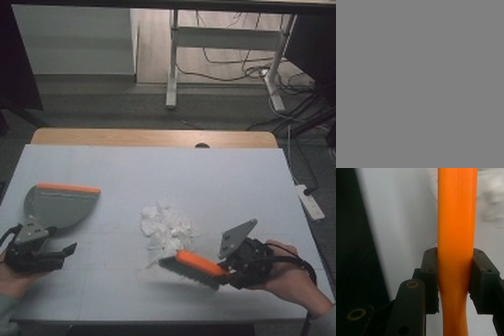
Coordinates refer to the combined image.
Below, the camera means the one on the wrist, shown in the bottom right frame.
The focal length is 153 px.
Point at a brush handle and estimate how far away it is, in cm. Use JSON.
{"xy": [457, 238], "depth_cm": 8.7}
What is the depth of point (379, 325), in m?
0.063
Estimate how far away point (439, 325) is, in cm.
17.9
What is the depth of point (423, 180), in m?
0.205
